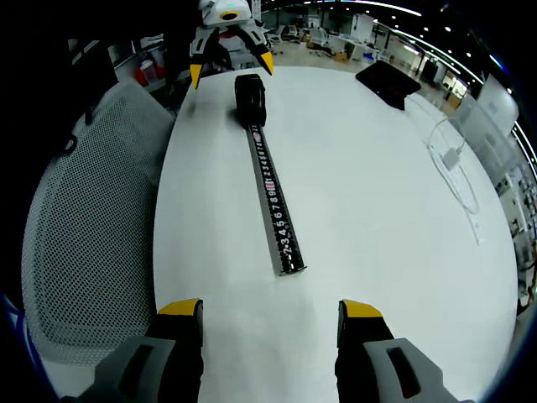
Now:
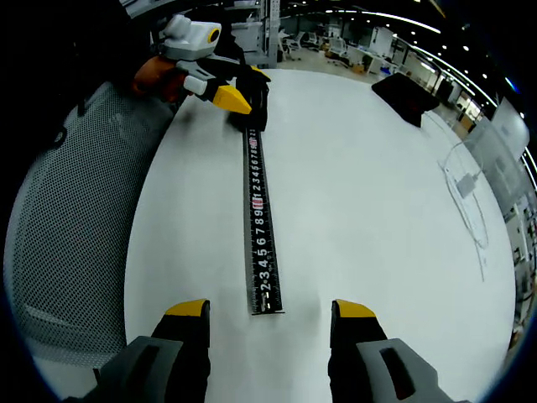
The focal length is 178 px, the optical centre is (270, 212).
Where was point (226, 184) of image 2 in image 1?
[238, 175]
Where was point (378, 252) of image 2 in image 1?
[375, 220]
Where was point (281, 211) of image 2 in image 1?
[290, 193]
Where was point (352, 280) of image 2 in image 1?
[357, 244]
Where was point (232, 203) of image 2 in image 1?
[246, 190]
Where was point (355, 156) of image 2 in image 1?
[346, 142]
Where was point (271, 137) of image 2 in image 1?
[271, 131]
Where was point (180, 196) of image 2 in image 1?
[198, 190]
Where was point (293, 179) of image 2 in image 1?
[295, 165]
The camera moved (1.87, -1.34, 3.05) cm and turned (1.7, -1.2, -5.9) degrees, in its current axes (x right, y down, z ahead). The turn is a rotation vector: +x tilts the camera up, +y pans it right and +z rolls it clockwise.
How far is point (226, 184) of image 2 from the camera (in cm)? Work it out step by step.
Match in image 1: (238, 175)
Lens distortion: small
Without the rotation = (238, 175) rotated by (-1.7, 1.2, 5.9) degrees = (246, 178)
Disparity in x = 246 - 226 = 20 px
Pixels from centre = 246 - 270 = -24 px
Depth = (focal length × move right - pixels from centre × move ahead) / disparity = (178 × 1.87 - (-24) × 3.05) / 20 = (332.86 - (-73.2)) / 20 = 406.06 / 20 = 20.3 cm
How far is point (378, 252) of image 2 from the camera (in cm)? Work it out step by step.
Match in image 1: (375, 220)
Lens distortion: too large to triangulate
Depth ≈ 16.3 cm
